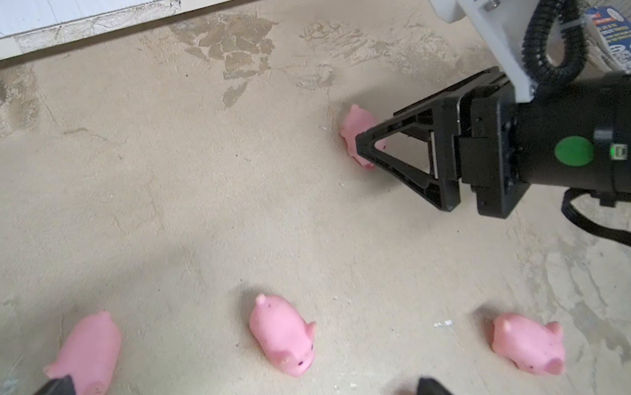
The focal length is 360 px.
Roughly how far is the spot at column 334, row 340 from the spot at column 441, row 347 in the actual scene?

roughly 7.9 centimetres

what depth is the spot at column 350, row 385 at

roughly 25.2 centimetres

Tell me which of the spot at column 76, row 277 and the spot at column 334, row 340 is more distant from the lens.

the spot at column 334, row 340

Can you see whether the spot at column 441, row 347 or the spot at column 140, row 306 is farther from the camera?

the spot at column 441, row 347

